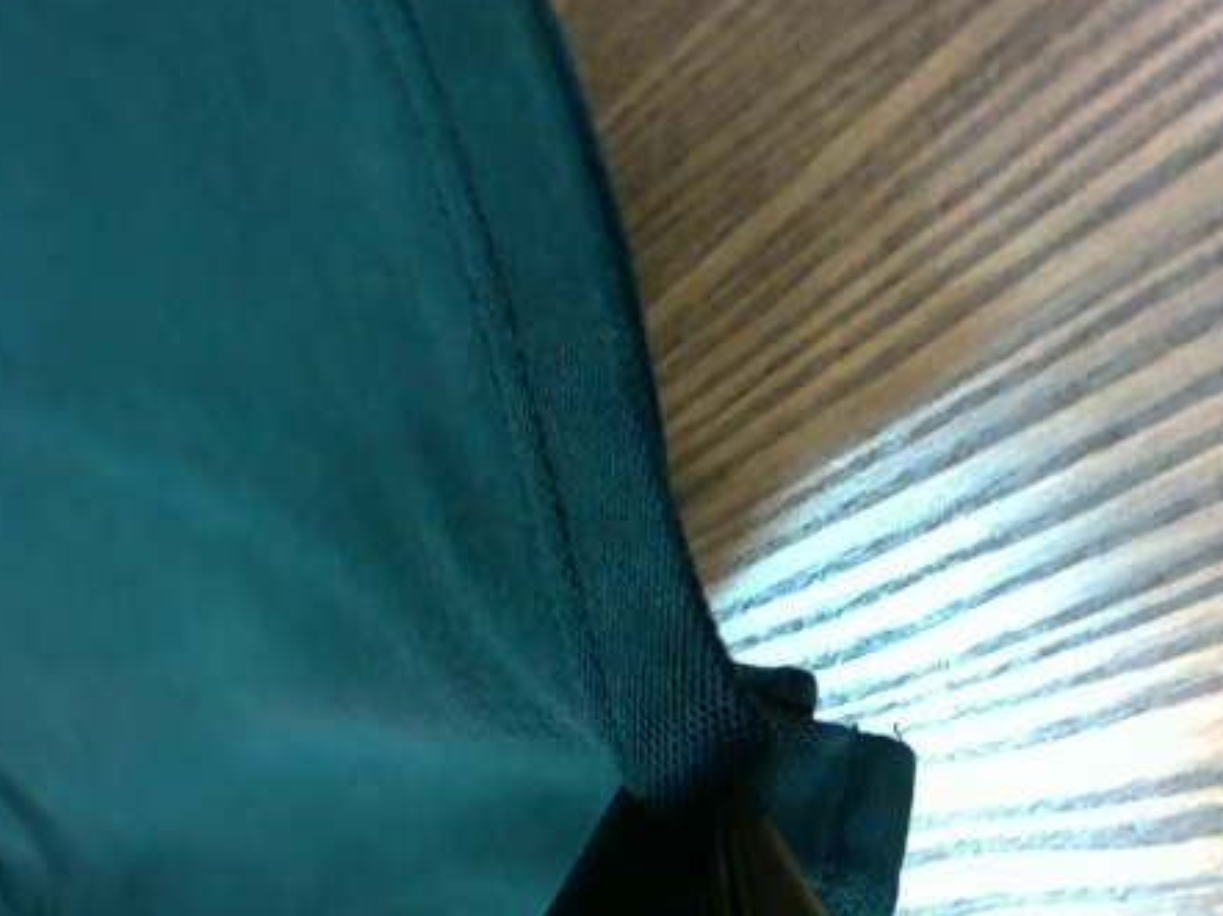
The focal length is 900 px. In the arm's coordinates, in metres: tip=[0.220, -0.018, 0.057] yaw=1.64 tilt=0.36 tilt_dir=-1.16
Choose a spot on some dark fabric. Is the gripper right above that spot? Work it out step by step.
Dark fabric: at (261, 643)
Going straight down, the gripper lands at: (821, 486)
Gap right in the image: about -0.145 m
Gap up in the image: about -0.080 m
Image right, in the arm's axes = (cos(yaw), sin(yaw)) = (cos(1.64), sin(1.64)) = (-0.069, 0.998)
Image up, in the arm's axes = (-sin(yaw), cos(yaw)) = (-0.998, -0.069)
Move = gap right * image right + gap up * image up = -0.145 * (-0.069, 0.998) + (-0.080) * (-0.998, -0.069) = (0.090, -0.139) m
New position = tip + move = (0.220, -0.018) + (0.090, -0.139) = (0.310, -0.157) m
Length of the move = sqrt(0.090^2 + (-0.139)^2) = 0.166 m
Lined up (within 0.02 m)? 0.166 >= 0.02, so no
